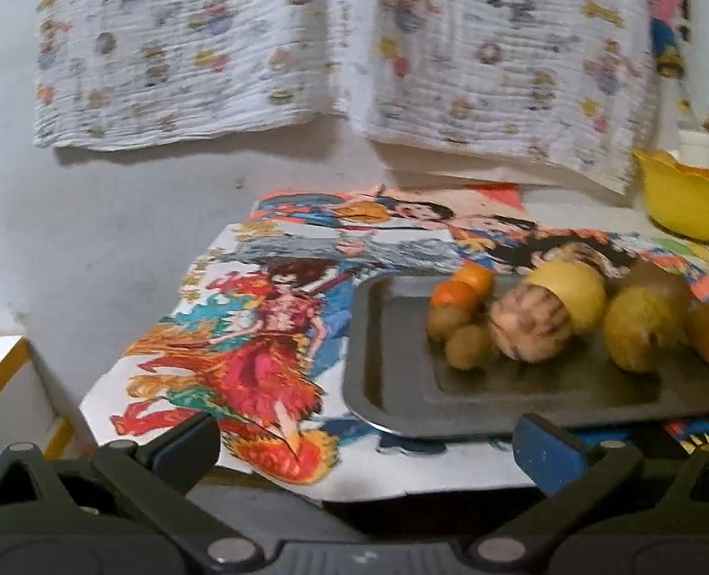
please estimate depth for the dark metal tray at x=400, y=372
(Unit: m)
~0.273 m

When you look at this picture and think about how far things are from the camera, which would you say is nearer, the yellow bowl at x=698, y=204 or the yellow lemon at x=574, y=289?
The yellow lemon

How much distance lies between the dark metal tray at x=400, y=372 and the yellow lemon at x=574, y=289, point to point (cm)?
~12.8 cm

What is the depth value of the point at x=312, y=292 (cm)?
~37.2 cm

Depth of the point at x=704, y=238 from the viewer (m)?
~0.486 m

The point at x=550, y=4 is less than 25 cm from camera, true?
No

